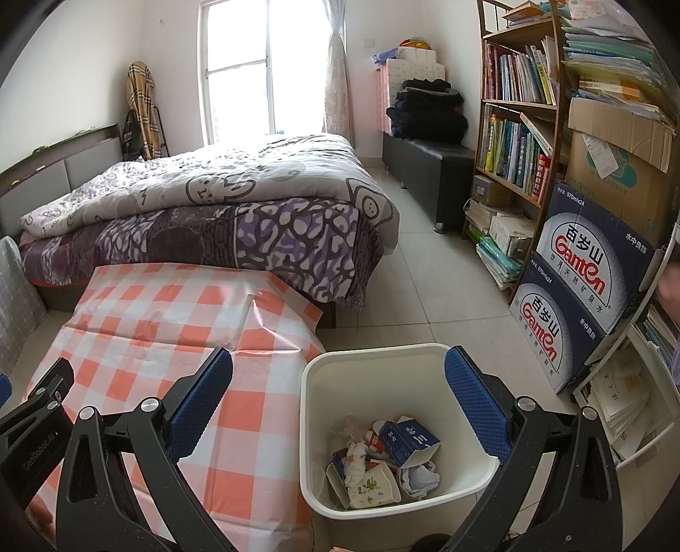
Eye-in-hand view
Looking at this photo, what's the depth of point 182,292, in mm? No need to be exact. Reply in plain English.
From where the picture was taken, point 182,292 is about 460 millimetres away.

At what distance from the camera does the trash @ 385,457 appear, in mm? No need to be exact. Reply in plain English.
The trash @ 385,457 sits 402 millimetres from the camera.

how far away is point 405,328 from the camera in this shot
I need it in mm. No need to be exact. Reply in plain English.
From the viewpoint of this photo, point 405,328 is 735 millimetres away.

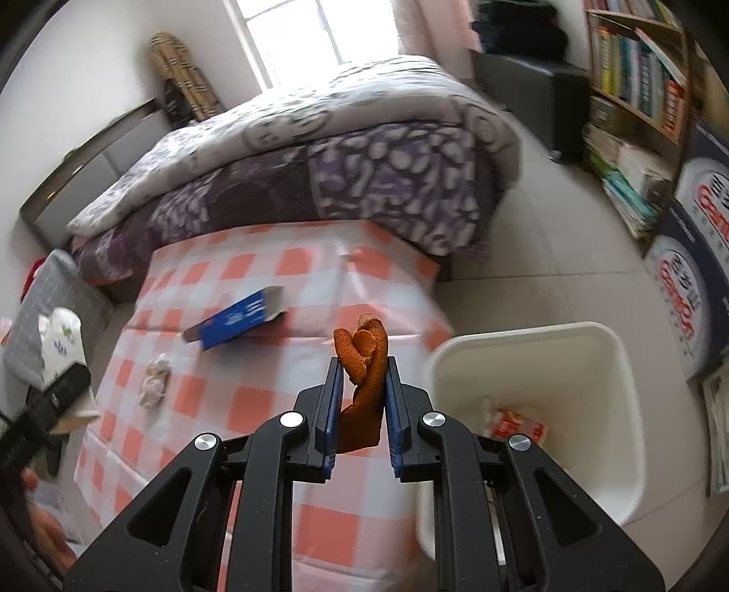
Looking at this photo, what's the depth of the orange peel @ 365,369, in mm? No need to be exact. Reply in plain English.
From where the picture was taken, the orange peel @ 365,369 is about 104 millimetres away.

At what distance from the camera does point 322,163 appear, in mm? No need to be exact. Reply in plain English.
Point 322,163 sits 436 millimetres from the camera.

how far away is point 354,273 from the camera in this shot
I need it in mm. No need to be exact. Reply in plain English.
From the viewpoint of this photo, point 354,273 is 368 millimetres away.

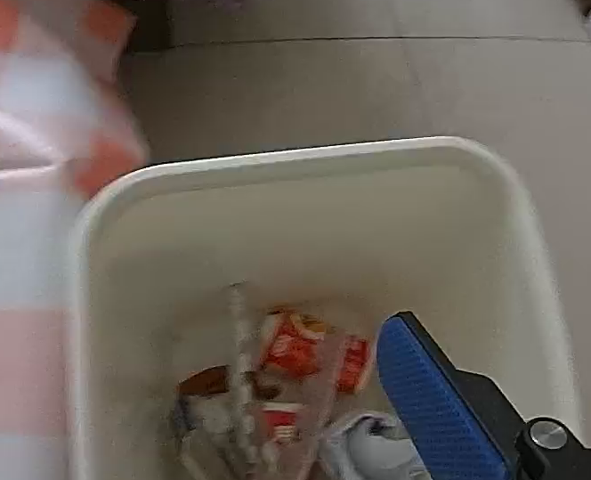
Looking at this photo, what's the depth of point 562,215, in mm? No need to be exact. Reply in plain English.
From where the picture was taken, point 562,215 is about 582 millimetres away.

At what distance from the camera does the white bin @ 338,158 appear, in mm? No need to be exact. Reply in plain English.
The white bin @ 338,158 sits 260 millimetres from the camera.

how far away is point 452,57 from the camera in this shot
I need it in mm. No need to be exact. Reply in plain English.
From the viewpoint of this photo, point 452,57 is 636 millimetres away.

